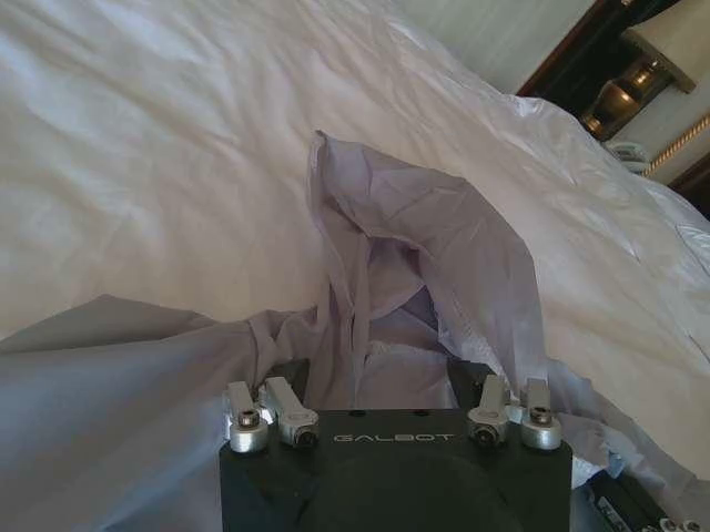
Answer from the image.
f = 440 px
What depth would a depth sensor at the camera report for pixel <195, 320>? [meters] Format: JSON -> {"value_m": 0.204}
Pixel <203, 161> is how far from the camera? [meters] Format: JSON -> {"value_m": 0.299}
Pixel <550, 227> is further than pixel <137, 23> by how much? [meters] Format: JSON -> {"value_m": 0.294}
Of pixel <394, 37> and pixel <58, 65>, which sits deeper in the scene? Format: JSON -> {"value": "pixel <394, 37>"}
